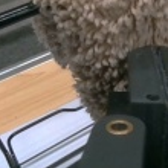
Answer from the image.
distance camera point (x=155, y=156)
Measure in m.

Approximately 0.080 m.

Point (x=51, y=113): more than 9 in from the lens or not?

yes

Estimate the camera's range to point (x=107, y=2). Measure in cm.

Approximately 9.3 cm.

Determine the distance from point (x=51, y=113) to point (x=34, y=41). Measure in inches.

Just about 41.6 in.

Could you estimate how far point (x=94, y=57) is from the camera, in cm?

Point (x=94, y=57) sits about 9.8 cm away.

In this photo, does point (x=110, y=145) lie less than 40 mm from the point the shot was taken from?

no

